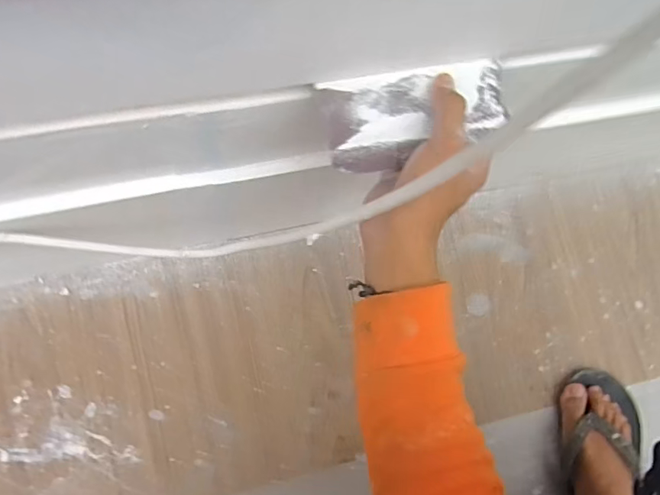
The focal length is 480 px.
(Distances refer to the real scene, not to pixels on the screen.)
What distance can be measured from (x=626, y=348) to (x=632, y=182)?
0.246 m

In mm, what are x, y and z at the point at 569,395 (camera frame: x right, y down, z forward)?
(315, 194, 604)

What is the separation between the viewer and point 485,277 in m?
0.656

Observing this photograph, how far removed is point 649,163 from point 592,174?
93mm

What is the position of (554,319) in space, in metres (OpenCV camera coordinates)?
(0.312, 0.101, 0.653)

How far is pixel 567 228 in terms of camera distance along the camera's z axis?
69.1 centimetres

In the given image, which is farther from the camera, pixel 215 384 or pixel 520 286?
pixel 520 286

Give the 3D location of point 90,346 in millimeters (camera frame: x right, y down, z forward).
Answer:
(-288, 121, 576)

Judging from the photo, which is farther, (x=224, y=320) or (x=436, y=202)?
(x=224, y=320)

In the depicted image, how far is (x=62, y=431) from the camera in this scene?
1.794 feet

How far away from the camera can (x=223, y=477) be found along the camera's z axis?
0.552m

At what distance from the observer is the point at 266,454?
564 millimetres

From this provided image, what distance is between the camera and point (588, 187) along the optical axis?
70.7cm

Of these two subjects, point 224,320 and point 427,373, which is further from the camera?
point 224,320

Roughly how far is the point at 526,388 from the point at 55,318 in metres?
0.607

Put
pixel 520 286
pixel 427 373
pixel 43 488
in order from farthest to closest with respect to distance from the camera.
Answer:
pixel 520 286 → pixel 43 488 → pixel 427 373

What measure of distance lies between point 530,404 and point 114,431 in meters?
0.529

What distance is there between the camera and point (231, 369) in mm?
585

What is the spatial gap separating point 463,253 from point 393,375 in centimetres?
36.4

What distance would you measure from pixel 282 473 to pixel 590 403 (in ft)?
1.330

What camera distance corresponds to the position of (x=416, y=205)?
13.11 inches

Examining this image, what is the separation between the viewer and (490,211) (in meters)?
0.676

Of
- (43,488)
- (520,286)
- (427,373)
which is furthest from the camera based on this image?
(520,286)
